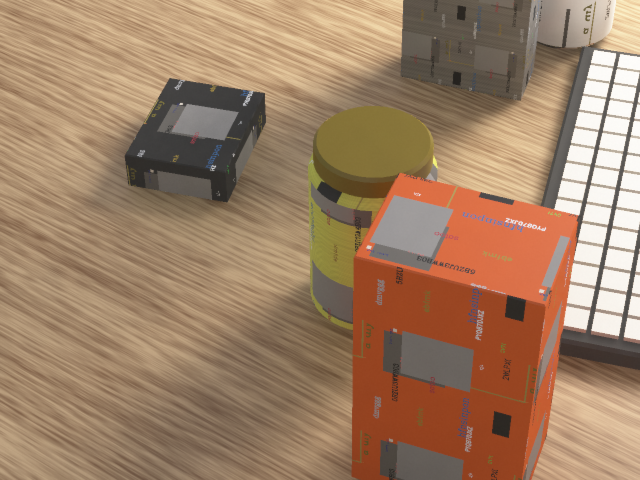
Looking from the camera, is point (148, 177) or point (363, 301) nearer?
point (363, 301)

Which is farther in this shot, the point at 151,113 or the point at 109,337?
the point at 151,113

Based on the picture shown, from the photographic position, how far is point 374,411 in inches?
29.11

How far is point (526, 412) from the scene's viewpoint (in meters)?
0.697

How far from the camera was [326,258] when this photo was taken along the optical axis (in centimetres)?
83.1

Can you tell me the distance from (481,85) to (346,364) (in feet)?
0.924

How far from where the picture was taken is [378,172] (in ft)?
2.570

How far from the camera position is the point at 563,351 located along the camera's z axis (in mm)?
844

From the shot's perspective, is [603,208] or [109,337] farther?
[603,208]

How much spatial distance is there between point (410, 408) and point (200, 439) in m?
0.140

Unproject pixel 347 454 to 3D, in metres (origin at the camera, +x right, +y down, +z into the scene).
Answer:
(0.015, 0.119, 0.796)

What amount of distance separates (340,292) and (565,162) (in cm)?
20.9

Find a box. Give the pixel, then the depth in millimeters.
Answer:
(456, 333), 679 millimeters

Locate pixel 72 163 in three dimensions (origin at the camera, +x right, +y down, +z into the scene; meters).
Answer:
(-0.170, -0.053, 0.984)

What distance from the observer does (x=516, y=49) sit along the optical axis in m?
1.002

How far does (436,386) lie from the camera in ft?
2.326

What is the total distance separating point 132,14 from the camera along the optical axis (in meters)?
1.116

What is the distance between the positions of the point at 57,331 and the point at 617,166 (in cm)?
38.0
